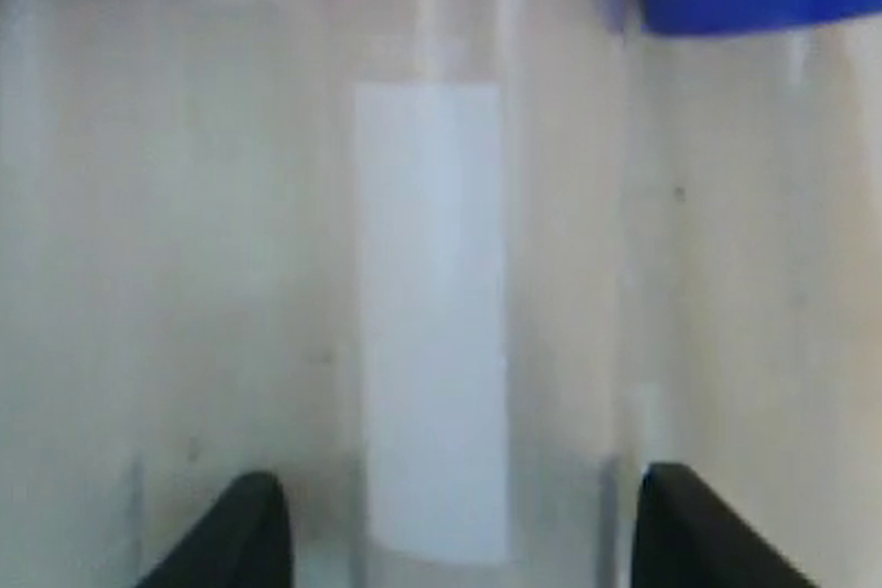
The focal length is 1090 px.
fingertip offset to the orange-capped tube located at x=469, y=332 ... 0.1 cm right, then 2.7 cm up, then 0.2 cm back
